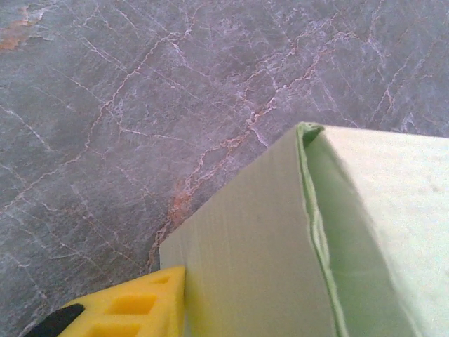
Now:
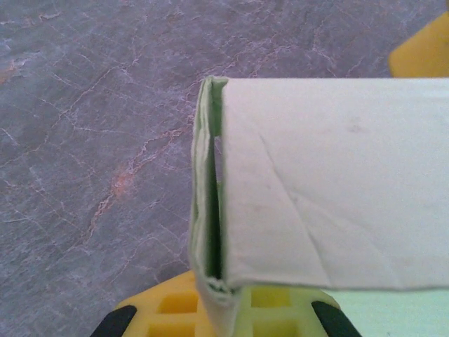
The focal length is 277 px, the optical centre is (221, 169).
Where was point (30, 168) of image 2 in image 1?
[72, 185]
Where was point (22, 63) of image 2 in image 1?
[40, 15]
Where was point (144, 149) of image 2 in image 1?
[201, 163]
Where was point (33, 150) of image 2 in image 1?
[72, 160]
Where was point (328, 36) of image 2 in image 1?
[383, 24]
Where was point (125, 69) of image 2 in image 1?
[176, 44]
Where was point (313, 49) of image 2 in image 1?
[369, 41]
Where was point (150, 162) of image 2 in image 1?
[208, 180]
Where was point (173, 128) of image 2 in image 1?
[231, 136]
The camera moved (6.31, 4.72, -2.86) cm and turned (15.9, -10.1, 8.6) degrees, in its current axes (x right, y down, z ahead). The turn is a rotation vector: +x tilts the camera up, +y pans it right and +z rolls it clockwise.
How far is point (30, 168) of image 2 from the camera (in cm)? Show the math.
Same point in image 1: (72, 185)
Lens distortion: small
Without the rotation = (72, 185) rotated by (-15.9, 10.1, -8.6) degrees = (132, 280)
Shift in y = 280 - 168 = 112 px
Pixels from centre = 280 - 169 = 111 px
Depth = (focal length * move down - pixels from centre * move ahead) / shift = (277 * 4.72 - 111 * (-2.86)) / 112 = (1307.44 - (-317.46)) / 112 = 1624.9 / 112 = 14.5 cm
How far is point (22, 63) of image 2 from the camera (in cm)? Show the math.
Same point in image 1: (40, 15)
Lens distortion: small
Without the rotation = (40, 15) rotated by (-15.9, 10.1, -8.6) degrees = (103, 133)
Shift in x = 103 - 22 = 81 px
Pixels from centre = 103 - 221 = -118 px
Depth = (focal length * move right - pixels from centre * move ahead) / shift = (277 * 6.31 - (-118) * (-2.86)) / 81 = (1747.87 - 337.48) / 81 = 1410.39 / 81 = 17.4 cm
